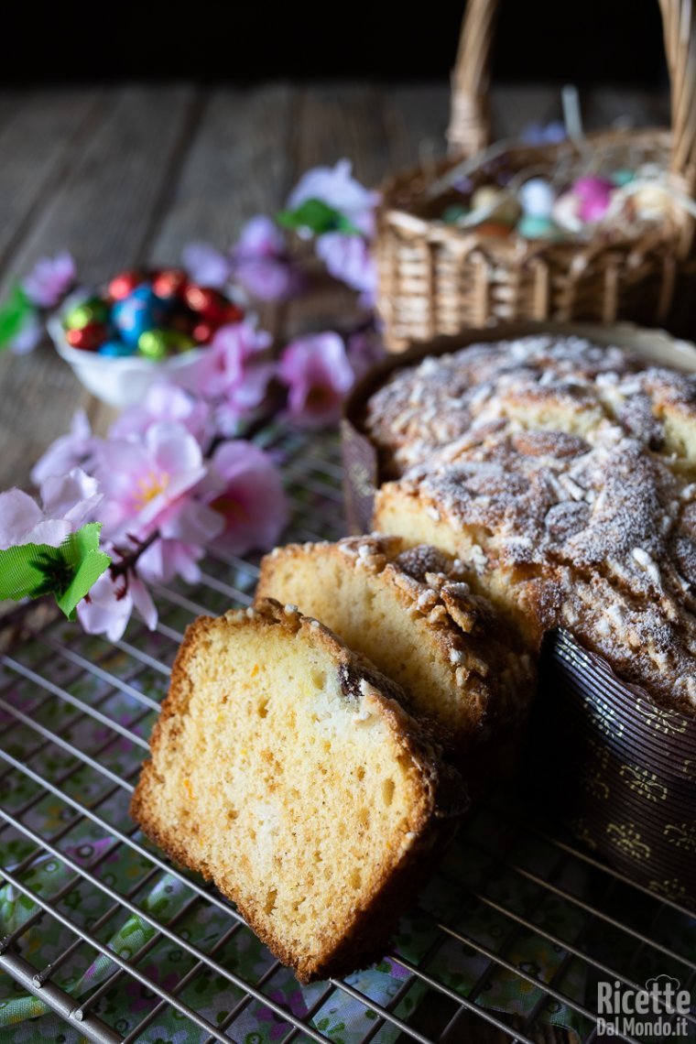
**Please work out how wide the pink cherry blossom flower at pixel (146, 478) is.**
The pink cherry blossom flower at pixel (146, 478) is roughly 5.1 centimetres across.

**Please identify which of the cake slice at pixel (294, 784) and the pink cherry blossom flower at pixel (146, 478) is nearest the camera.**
Of the cake slice at pixel (294, 784) and the pink cherry blossom flower at pixel (146, 478), the shallower in depth is the cake slice.

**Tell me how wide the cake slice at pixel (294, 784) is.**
Measured across, the cake slice at pixel (294, 784) comes to 9.1 centimetres.

